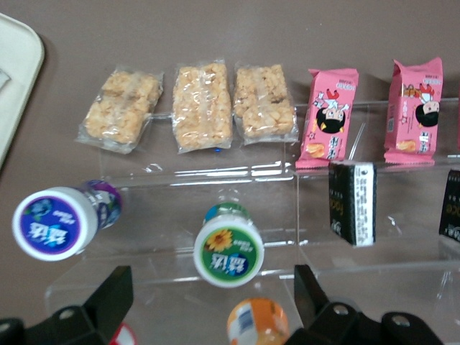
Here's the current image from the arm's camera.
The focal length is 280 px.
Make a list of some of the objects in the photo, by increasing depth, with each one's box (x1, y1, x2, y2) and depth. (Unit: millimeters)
1. orange bottle: [227, 298, 290, 345]; 205 mm
2. black small box: [328, 160, 377, 247]; 243 mm
3. pink snack packet: [295, 68, 359, 169]; 312 mm
4. pink snack packet: [385, 58, 443, 164]; 313 mm
5. wrapped crispy rice bar: [77, 69, 162, 154]; 317 mm
6. wrapped crispy rice bar: [234, 65, 298, 144]; 327 mm
7. wrapped crispy rice bar: [172, 61, 232, 153]; 331 mm
8. white tray: [0, 14, 44, 167]; 358 mm
9. clear acrylic display stand: [46, 98, 460, 344]; 376 mm

